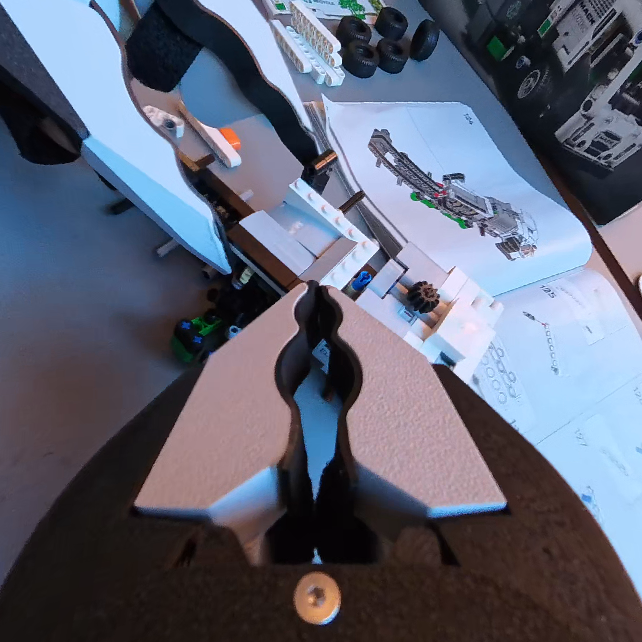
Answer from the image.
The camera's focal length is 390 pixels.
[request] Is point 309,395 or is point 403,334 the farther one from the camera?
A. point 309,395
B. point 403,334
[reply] A
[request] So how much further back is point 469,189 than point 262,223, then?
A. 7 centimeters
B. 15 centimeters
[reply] B
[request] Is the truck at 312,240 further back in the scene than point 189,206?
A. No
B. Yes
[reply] B
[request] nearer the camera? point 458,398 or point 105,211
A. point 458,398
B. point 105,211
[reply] A
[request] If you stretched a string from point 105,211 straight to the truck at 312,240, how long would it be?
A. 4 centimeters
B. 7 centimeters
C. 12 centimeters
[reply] C
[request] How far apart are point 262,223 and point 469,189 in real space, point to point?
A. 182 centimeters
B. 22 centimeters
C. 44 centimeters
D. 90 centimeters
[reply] B
